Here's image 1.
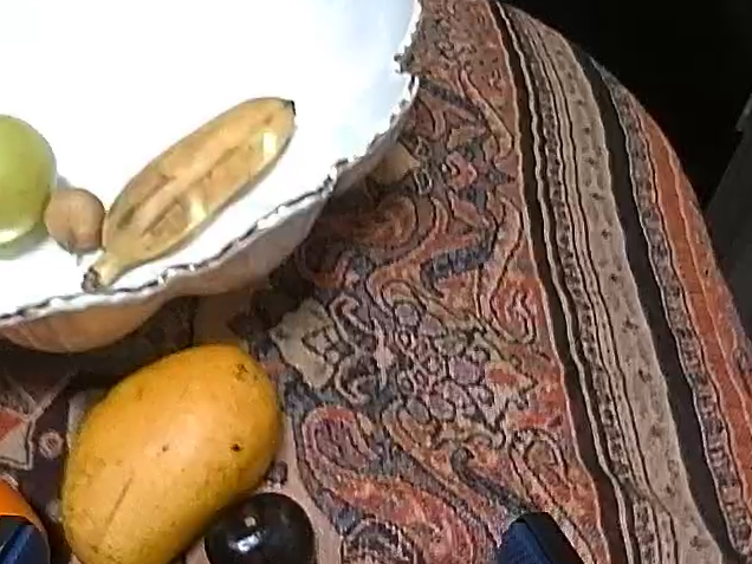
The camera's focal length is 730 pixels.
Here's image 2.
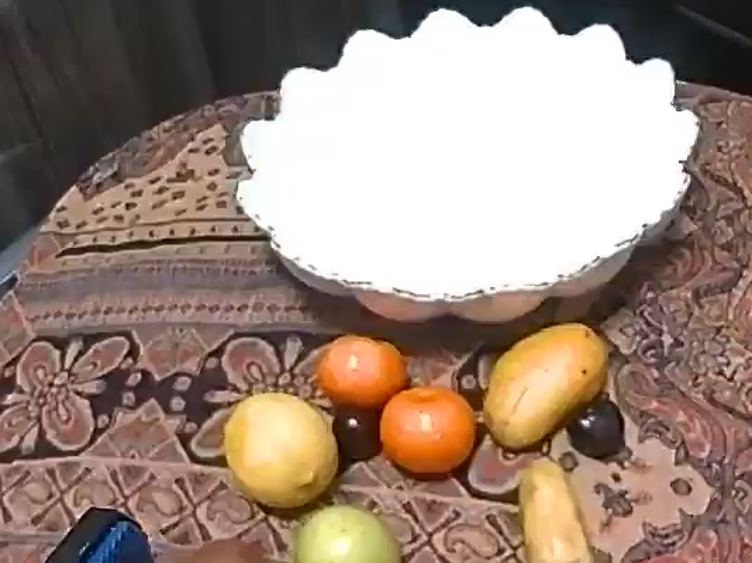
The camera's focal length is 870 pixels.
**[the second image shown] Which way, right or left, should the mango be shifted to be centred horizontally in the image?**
left

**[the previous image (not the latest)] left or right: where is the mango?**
left

